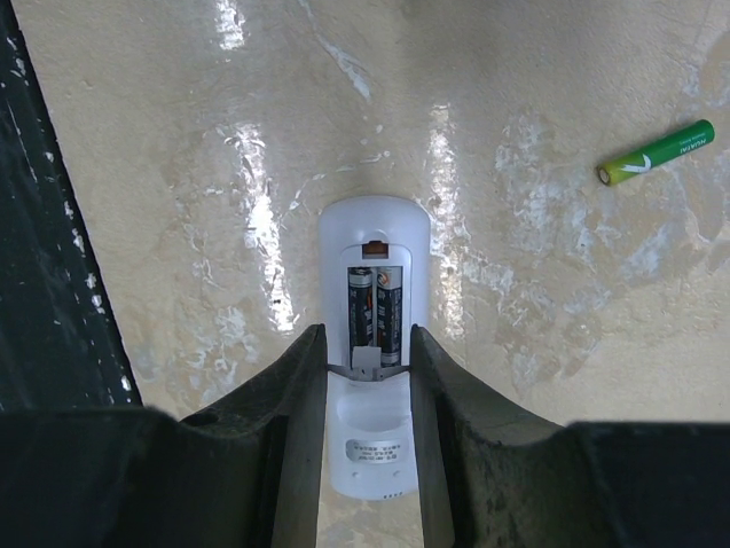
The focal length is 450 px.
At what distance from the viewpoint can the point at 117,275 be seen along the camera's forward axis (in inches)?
7.68

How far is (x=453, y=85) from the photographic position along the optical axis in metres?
0.17

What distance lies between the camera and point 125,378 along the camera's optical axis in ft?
0.68

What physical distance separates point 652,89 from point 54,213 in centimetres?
24.5

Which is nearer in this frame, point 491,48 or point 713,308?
point 491,48

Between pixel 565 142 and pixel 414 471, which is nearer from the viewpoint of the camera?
pixel 565 142

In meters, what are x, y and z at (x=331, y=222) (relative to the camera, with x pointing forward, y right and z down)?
(0.176, -0.013, -0.020)

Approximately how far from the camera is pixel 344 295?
6.94 inches

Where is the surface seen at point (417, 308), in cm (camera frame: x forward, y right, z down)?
(18.4, 2.2, 1.4)

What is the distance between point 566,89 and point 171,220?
0.551 feet

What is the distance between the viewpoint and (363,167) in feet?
0.60

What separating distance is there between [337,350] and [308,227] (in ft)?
0.17

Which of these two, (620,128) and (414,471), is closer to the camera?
(620,128)

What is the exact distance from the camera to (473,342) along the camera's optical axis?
208 mm

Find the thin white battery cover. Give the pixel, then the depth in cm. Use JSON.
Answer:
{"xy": [365, 363], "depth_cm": 18.5}

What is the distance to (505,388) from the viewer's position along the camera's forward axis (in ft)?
0.70

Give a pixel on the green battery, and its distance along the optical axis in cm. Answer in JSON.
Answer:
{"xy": [653, 154], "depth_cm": 17.4}

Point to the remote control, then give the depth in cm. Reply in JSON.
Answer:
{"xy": [375, 228], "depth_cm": 17.3}

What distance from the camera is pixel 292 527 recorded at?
7.4cm

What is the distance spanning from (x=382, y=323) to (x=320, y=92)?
0.307 feet
